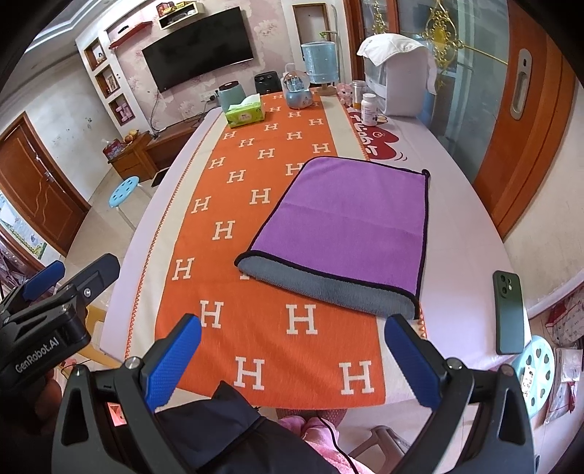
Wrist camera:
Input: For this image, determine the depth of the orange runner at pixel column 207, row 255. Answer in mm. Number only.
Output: 412
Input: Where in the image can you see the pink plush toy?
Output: not visible
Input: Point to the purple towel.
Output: column 350, row 222
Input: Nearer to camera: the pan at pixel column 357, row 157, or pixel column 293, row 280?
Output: pan not visible
